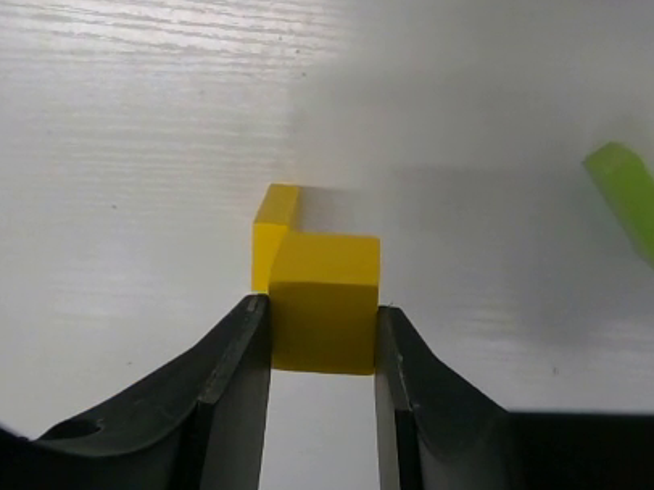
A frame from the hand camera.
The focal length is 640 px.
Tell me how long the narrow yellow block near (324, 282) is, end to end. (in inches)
Maybe 1.4 inches.
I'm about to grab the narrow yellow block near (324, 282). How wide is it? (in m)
Probably around 0.024 metres.
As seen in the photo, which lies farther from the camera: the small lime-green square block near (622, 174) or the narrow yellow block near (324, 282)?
It's the small lime-green square block.
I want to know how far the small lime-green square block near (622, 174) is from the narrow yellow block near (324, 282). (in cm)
Close to 13.1 centimetres.
